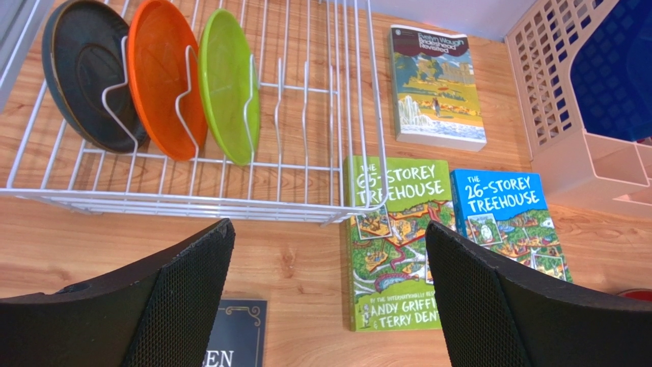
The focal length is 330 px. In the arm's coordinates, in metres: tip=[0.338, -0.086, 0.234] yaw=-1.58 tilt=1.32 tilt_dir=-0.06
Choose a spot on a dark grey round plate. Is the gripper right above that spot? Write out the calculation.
Dark grey round plate: at (76, 76)
Where the gripper would land: (283, 293)
Offset right in the image ≈ -0.200 m
Offset up in the image ≈ 0.158 m
Image right, in the arm's axes = (cos(yaw), sin(yaw)) = (cos(-1.58), sin(-1.58)) = (-0.009, -1.000)
Image up, in the arm's axes = (-sin(yaw), cos(yaw)) = (1.000, -0.009)
Move = offset right * image right + offset up * image up = -0.200 * (-0.009, -1.000) + 0.158 * (1.000, -0.009) = (0.160, 0.199) m
New position = tip + move = (0.338, -0.086) + (0.160, 0.199) = (0.498, 0.113) m
Length of the move = sqrt(0.160^2 + 0.199^2) = 0.255 m
Lined up (within 0.02 m)? 0.255 >= 0.02, so no
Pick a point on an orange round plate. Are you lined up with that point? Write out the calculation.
Orange round plate: at (157, 76)
Where the gripper would land: (283, 293)
Offset right in the image ≈ -0.133 m
Offset up in the image ≈ 0.162 m
Image right, in the arm's axes = (cos(yaw), sin(yaw)) = (cos(-1.58), sin(-1.58)) = (-0.009, -1.000)
Image up, in the arm's axes = (-sin(yaw), cos(yaw)) = (1.000, -0.009)
Move = offset right * image right + offset up * image up = -0.133 * (-0.009, -1.000) + 0.162 * (1.000, -0.009) = (0.163, 0.132) m
New position = tip + move = (0.338, -0.086) + (0.163, 0.132) = (0.501, 0.046) m
Length of the move = sqrt(0.163^2 + 0.132^2) = 0.210 m
Lined up (within 0.02 m)? 0.210 >= 0.02, so no
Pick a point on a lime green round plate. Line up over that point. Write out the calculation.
Lime green round plate: at (225, 84)
Where the gripper would land: (283, 293)
Offset right in the image ≈ -0.076 m
Offset up in the image ≈ 0.166 m
Image right, in the arm's axes = (cos(yaw), sin(yaw)) = (cos(-1.58), sin(-1.58)) = (-0.009, -1.000)
Image up, in the arm's axes = (-sin(yaw), cos(yaw)) = (1.000, -0.009)
Move = offset right * image right + offset up * image up = -0.076 * (-0.009, -1.000) + 0.166 * (1.000, -0.009) = (0.167, 0.075) m
New position = tip + move = (0.338, -0.086) + (0.167, 0.075) = (0.505, -0.011) m
Length of the move = sqrt(0.167^2 + 0.075^2) = 0.183 m
Lined up before the move (within 0.02 m)? 0.183 >= 0.02, so no
